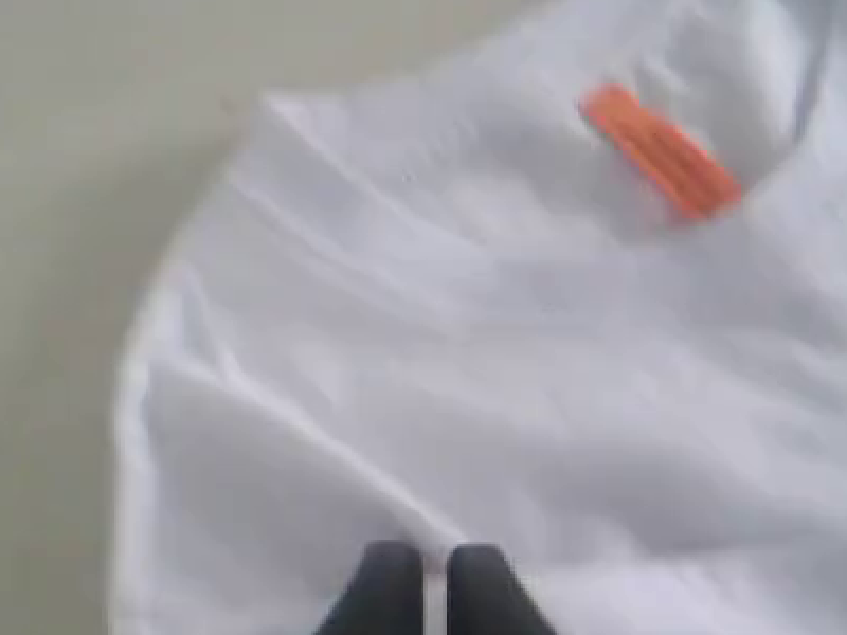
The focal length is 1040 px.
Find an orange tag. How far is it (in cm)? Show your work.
Location: (691, 178)
Opposite edges: (642, 170), (679, 132)
Apparent size = sqrt((679 - 642)**2 + (170 - 132)**2) = 53 px
True size ~ 1.3 cm
Depth = focal length * true size / apparent size = 1040 * 1.3 / 53 = 25.5 cm
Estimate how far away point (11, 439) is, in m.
0.204
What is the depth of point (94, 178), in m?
0.222
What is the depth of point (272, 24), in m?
0.244
